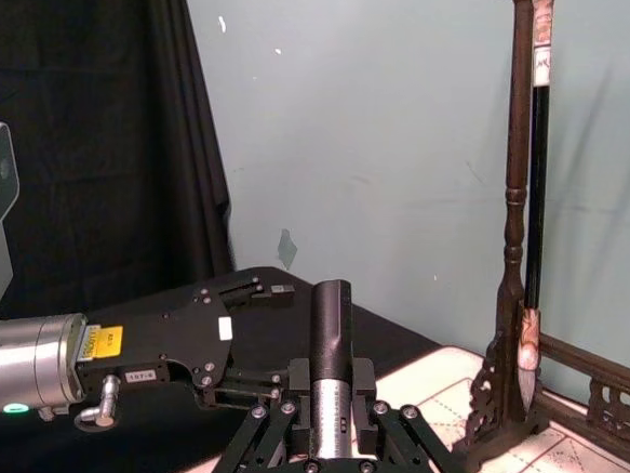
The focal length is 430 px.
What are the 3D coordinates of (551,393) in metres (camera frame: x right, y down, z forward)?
(0.214, 0.142, 0.384)

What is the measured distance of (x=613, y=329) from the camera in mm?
346

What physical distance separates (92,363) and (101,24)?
776mm

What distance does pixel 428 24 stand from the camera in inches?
16.94

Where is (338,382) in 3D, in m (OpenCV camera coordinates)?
(0.009, 0.053, 0.155)

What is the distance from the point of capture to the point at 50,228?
30.67 inches

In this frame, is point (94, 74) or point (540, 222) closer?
point (540, 222)

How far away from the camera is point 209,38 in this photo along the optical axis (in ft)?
2.798

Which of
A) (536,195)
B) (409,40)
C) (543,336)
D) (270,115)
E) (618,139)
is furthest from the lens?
(270,115)

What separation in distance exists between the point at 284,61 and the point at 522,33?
45.5 cm

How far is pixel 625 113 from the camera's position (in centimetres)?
30.8

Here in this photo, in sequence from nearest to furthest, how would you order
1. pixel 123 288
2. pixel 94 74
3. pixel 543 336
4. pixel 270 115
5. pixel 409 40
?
pixel 543 336
pixel 409 40
pixel 270 115
pixel 94 74
pixel 123 288

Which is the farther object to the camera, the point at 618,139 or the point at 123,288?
the point at 123,288

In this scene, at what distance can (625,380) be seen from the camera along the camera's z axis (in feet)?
0.804

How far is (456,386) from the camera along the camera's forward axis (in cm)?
41.0

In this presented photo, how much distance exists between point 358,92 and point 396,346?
0.313 metres

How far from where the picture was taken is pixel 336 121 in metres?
0.579

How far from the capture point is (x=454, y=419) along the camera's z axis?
36.9 centimetres

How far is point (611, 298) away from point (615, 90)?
0.528 ft

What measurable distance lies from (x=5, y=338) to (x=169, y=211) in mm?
693

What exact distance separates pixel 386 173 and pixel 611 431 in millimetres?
341

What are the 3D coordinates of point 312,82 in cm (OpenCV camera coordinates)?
(-0.3, -21.8, 60.5)

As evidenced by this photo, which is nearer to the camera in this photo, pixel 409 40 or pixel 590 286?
pixel 590 286
